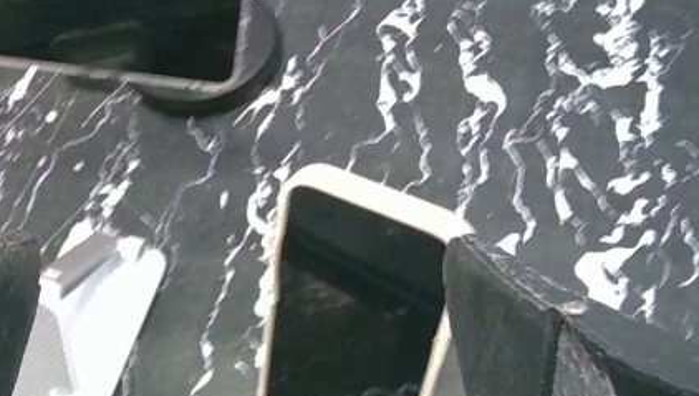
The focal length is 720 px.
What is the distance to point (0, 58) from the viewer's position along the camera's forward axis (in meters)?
0.351

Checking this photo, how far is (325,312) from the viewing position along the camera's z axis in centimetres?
29.9

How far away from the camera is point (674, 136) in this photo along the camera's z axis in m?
0.451

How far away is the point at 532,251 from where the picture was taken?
41.9cm

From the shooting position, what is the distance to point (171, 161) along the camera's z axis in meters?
0.455

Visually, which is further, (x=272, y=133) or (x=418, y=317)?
(x=272, y=133)

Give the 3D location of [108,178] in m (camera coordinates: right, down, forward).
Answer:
(-0.156, -0.013, 0.451)

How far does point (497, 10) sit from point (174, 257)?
27.7 cm

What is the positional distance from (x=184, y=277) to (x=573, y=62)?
0.933ft

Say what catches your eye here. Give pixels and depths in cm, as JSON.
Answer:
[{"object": "pale case", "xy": [355, 330], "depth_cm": 29.8}, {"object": "purple-cased phone", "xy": [90, 2], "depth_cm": 33.3}]

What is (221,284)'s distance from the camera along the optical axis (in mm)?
415

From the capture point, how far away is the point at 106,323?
0.394 m

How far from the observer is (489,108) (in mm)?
465

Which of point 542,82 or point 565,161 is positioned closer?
point 565,161

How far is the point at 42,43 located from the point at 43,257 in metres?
0.142

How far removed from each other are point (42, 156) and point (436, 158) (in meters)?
0.258

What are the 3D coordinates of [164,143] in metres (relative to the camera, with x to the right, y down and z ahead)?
(-0.122, -0.036, 0.462)

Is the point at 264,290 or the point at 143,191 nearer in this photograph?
the point at 264,290
